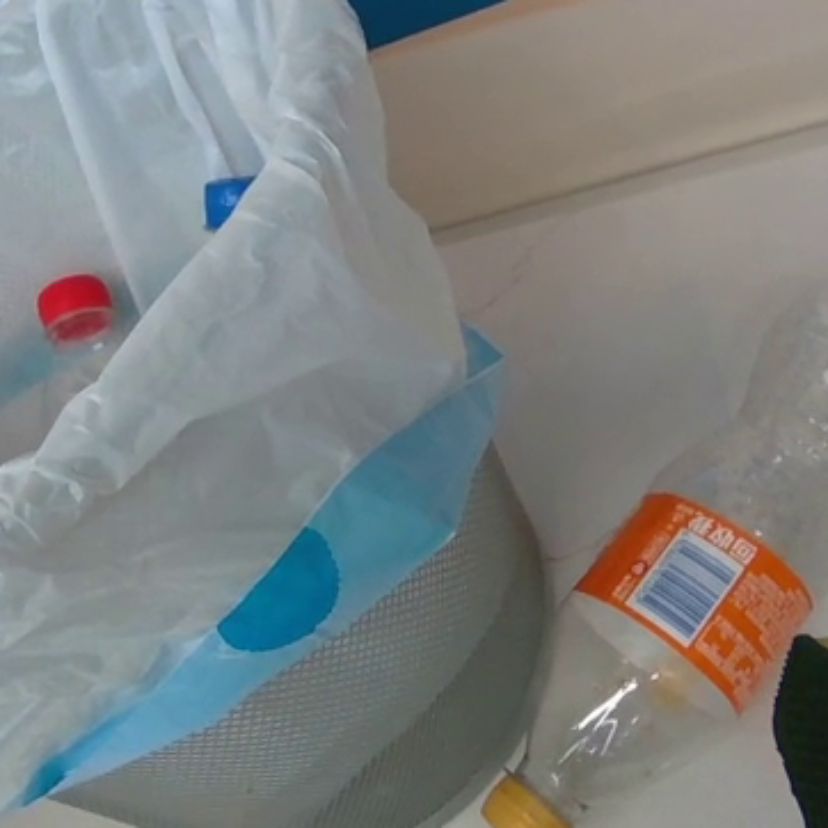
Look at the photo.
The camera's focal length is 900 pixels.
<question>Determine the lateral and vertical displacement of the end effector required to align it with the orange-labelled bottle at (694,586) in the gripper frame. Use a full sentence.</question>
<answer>Aligning the claw with the orange-labelled bottle at (694,586) in the end effector's frame takes 12.2 cm to the right and 13.5 cm down.</answer>
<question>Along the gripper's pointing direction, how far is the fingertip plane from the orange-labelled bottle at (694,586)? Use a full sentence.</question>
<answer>Ignoring sideways offset, the orange-labelled bottle at (694,586) is ahead of the fingertips along the tool axis by 17.0 cm.</answer>
